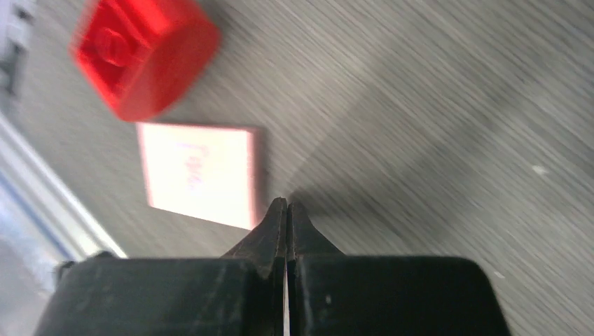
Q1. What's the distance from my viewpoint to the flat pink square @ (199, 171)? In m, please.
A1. Approx. 0.159 m.

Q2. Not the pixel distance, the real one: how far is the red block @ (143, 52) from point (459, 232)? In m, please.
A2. Approx. 0.143 m.

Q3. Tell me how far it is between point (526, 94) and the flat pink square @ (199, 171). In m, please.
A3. Approx. 0.143 m.

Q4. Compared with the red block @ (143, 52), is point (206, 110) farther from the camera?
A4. Yes.

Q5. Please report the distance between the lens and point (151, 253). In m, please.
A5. Approx. 0.214 m.

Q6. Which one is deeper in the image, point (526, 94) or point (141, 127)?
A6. Point (141, 127).

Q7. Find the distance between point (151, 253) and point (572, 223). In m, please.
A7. Approx. 0.230 m.

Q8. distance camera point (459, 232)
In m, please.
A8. Approx. 0.123 m.

